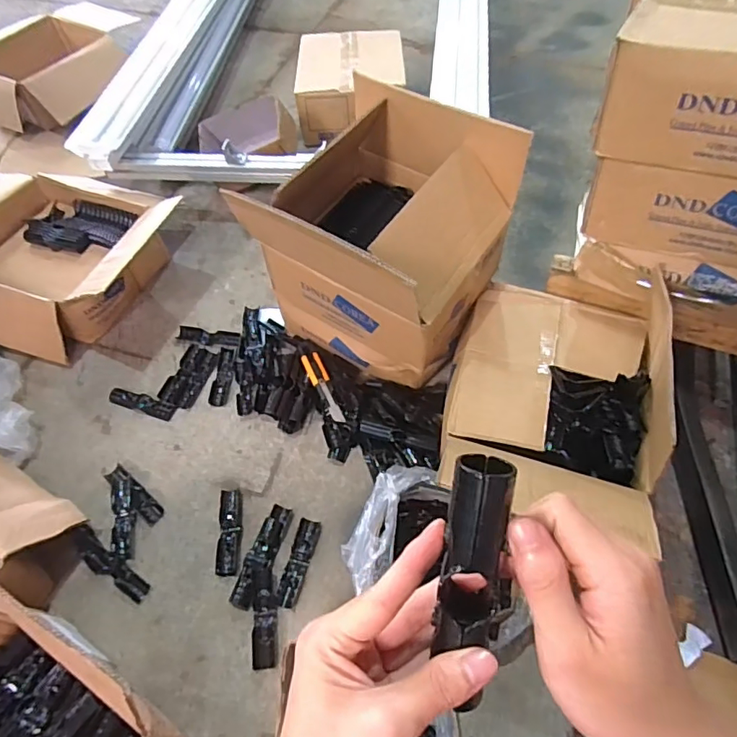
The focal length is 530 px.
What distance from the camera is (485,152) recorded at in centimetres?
78.7

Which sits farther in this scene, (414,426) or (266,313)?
(266,313)

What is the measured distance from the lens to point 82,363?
1.04m

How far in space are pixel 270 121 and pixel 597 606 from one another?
1324mm

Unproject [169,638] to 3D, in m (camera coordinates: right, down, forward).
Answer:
(-0.283, 0.384, 0.749)

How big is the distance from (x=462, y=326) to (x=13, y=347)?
2.915 feet

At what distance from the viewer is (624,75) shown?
1.943 feet

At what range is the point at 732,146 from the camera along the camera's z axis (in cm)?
58.1

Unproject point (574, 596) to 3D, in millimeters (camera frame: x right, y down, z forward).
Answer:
(98, 109, 251)

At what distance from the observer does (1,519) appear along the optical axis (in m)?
0.76

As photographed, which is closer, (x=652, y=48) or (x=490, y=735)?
(x=652, y=48)

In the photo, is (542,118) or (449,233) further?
(542,118)

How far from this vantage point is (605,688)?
0.778 ft

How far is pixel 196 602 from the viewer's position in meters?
0.77

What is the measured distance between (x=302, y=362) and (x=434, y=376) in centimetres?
24.2

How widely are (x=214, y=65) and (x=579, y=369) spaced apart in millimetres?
1366

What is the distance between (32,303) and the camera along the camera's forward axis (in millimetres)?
963

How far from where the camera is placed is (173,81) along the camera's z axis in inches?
52.92

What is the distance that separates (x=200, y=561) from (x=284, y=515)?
14.1cm

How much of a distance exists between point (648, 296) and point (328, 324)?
50.5cm

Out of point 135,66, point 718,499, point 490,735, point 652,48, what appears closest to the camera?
point 652,48

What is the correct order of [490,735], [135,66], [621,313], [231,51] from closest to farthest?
[490,735]
[621,313]
[135,66]
[231,51]

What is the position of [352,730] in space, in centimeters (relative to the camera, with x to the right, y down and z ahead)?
(-0.7, 16.5, 23.9)
